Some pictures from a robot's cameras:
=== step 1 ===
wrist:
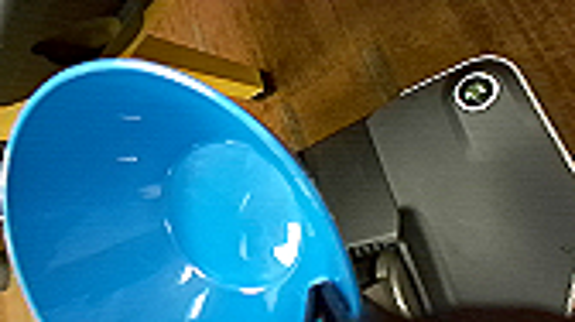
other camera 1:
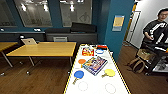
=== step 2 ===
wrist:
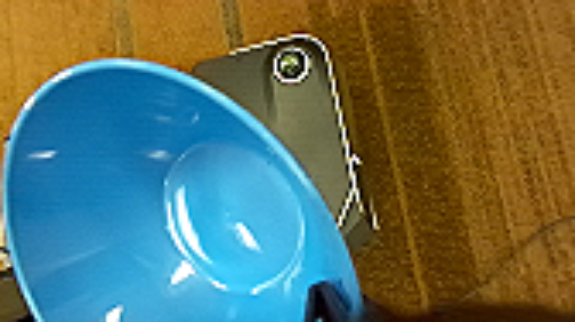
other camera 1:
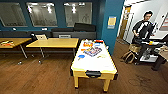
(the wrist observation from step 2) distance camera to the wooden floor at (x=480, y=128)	0.647m.
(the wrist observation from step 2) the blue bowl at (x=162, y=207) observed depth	0.186m.
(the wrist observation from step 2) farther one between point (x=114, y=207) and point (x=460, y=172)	Point (x=460, y=172).
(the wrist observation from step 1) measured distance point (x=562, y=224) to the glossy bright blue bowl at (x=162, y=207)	0.461m.
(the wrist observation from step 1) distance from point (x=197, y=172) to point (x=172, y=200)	0.026m.
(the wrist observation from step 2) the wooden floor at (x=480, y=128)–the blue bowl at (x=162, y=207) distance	0.673m.
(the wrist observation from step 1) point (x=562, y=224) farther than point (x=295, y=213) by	0.224m.
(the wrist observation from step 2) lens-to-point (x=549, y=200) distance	0.616m.
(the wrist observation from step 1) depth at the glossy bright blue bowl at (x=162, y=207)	0.187m.
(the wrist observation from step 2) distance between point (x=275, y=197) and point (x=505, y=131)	0.667m.
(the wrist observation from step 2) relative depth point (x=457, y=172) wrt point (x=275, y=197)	0.498m.
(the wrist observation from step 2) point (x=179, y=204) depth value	0.185m.
